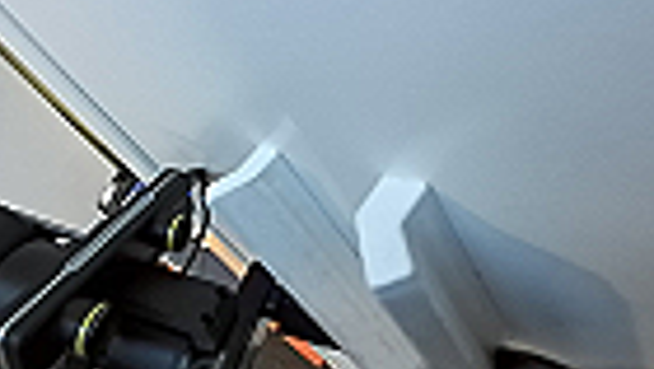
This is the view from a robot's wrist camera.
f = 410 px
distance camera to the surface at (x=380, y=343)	7.5 inches.
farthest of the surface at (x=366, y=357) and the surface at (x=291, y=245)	The surface at (x=366, y=357).
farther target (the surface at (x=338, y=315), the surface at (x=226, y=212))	The surface at (x=338, y=315).
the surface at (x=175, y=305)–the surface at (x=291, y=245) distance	2.6 inches.
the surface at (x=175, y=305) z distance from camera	7.2 inches.
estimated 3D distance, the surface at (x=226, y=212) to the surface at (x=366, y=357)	3.9 inches.
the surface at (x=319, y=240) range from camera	6.4 inches.
